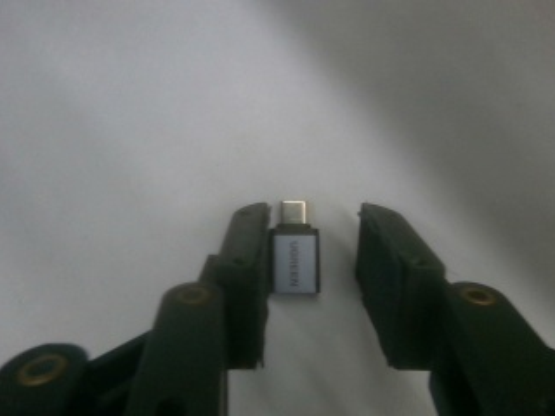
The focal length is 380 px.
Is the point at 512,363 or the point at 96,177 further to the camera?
the point at 96,177

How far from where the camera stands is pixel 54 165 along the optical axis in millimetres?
119

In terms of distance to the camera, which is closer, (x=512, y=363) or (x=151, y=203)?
(x=512, y=363)

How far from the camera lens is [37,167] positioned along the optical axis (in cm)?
11.9

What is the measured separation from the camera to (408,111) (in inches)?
4.78

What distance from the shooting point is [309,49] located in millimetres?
126

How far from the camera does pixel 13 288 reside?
112mm

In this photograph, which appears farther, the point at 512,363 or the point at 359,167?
the point at 359,167

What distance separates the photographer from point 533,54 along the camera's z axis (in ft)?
0.409

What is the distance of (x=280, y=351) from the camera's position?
4.24 inches

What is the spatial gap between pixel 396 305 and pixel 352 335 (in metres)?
0.041

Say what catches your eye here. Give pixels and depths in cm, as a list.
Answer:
- small silver USB adapter [295, 260]: 11.0 cm

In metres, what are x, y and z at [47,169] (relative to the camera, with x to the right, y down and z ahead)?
(-0.073, -0.012, 0.119)

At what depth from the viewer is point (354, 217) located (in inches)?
4.52

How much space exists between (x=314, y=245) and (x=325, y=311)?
0.77 inches

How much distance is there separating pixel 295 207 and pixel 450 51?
0.075 metres

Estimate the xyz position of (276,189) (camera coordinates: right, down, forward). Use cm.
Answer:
(0.0, -0.6, 11.7)

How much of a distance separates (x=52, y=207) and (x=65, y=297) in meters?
0.028
